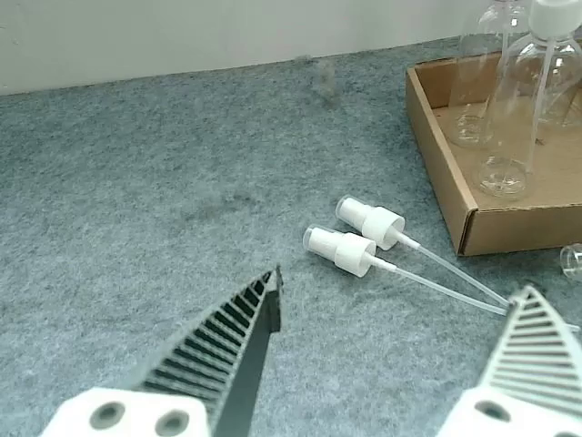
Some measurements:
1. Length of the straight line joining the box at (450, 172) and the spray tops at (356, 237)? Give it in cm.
6.4 centimeters.
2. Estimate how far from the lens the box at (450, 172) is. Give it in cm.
23.4 centimeters.
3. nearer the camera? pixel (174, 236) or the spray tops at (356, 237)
The spray tops at (356, 237).
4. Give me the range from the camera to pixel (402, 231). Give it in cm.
25.7 centimeters.
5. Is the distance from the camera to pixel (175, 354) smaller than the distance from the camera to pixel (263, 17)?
Yes.
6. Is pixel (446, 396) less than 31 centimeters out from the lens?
Yes.
